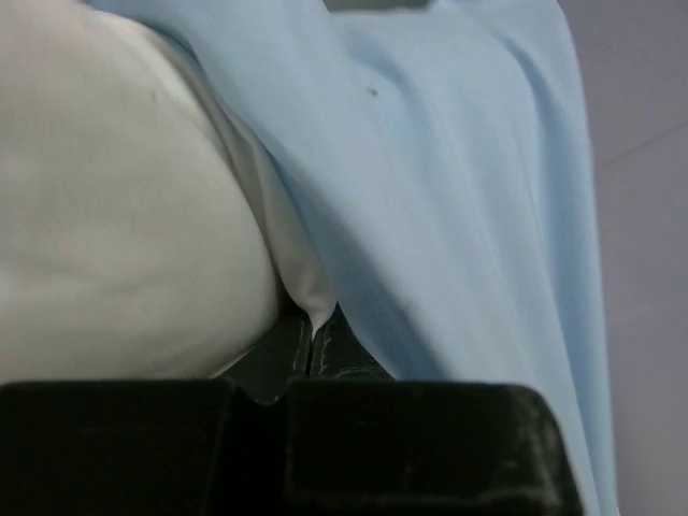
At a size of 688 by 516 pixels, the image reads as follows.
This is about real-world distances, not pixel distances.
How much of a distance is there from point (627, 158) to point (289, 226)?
0.754 m

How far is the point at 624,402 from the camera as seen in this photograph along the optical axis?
62.5 cm

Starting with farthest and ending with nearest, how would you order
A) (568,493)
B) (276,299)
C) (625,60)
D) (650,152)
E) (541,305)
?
(650,152)
(625,60)
(541,305)
(276,299)
(568,493)

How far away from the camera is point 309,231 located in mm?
128

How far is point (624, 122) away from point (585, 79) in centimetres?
14.2

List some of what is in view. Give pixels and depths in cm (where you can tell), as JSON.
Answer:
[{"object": "pillowcase", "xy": [462, 194]}, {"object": "pillow", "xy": [119, 216], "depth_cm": 10.6}]

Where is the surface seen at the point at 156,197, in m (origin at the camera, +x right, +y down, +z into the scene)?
(-0.047, -0.017, 0.110)

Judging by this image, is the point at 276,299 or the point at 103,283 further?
the point at 276,299

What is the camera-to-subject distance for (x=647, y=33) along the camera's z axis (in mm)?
487

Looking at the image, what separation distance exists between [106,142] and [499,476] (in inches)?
4.42

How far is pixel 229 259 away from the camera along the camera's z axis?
0.117 meters

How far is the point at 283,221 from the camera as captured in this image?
0.126 meters

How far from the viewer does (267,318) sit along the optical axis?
0.415ft

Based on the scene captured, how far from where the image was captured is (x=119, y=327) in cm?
10.3

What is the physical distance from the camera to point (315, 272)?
0.130 meters

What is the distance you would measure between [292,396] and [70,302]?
84 mm

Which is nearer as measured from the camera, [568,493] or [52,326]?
[568,493]

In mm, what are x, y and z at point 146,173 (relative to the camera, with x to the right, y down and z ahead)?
(-49, -23, 109)
